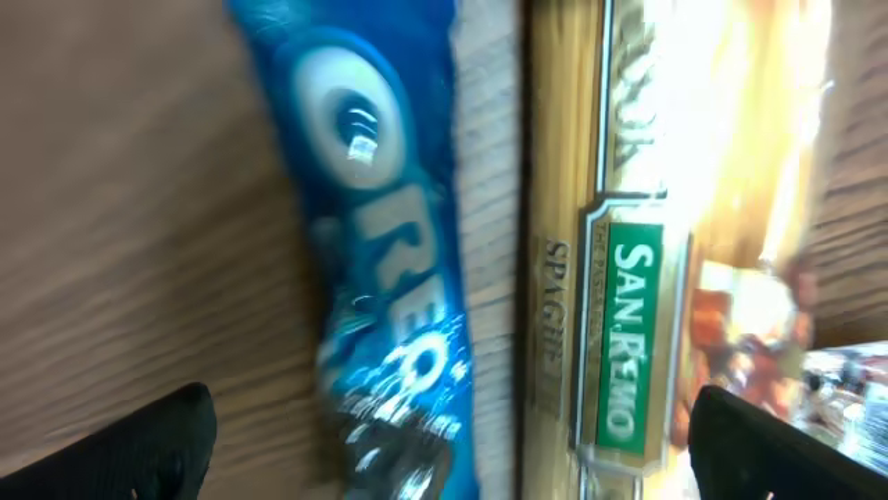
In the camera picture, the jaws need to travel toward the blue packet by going down.
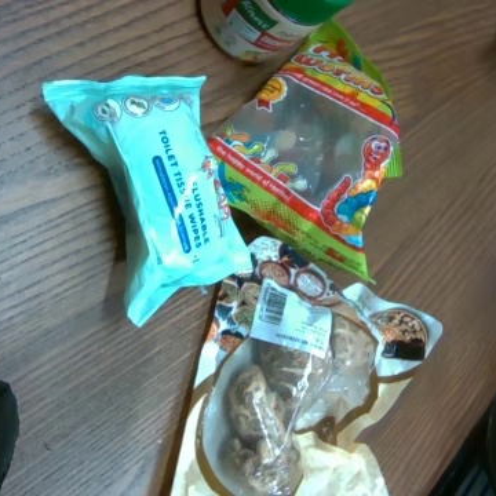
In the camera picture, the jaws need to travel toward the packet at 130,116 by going up.
